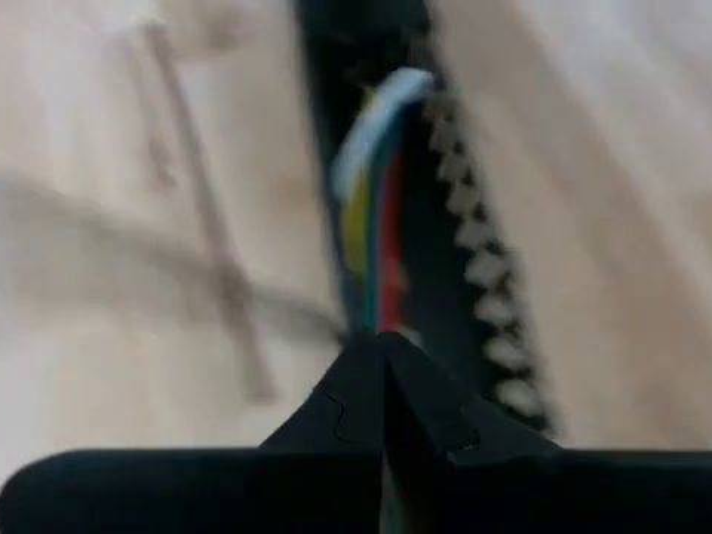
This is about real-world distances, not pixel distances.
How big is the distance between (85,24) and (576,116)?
24.3 cm

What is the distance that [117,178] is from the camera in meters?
0.20

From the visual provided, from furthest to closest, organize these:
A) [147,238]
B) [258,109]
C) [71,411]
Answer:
[258,109] > [147,238] > [71,411]

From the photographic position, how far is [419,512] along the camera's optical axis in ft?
0.25

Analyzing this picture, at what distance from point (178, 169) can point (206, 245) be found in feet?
0.13

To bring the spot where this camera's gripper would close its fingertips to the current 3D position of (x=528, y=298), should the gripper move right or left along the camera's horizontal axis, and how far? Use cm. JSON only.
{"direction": "right", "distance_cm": 6.0}

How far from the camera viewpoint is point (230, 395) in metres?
0.17

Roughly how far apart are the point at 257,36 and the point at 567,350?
0.20 metres

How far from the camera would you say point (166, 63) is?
0.747 feet

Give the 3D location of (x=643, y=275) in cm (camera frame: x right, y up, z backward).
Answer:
(11.3, -0.3, -19.1)

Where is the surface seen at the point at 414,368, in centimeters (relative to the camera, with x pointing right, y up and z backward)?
(1.0, -1.8, -8.4)

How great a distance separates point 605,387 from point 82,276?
203 millimetres

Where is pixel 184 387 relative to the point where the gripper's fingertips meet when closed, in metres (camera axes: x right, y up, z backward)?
(-0.069, -0.024, -0.062)

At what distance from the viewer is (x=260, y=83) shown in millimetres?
224

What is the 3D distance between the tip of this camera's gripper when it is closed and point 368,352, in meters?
0.02

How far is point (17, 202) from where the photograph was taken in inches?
7.81

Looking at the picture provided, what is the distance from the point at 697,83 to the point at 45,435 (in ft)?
1.02

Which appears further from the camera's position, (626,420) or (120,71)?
(120,71)

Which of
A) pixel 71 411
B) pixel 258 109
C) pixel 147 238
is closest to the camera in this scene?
pixel 71 411

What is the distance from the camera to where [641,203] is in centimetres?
20.3

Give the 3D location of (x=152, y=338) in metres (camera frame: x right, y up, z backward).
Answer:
(-0.077, -0.027, -0.178)

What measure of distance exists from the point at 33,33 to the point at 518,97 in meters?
0.24

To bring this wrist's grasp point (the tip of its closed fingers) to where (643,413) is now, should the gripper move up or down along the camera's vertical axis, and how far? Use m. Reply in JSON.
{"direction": "down", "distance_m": 0.032}

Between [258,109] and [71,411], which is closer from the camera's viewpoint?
[71,411]

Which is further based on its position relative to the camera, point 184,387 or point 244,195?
point 244,195

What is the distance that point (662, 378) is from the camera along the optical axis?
6.93 inches

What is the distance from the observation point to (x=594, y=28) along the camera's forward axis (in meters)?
0.24
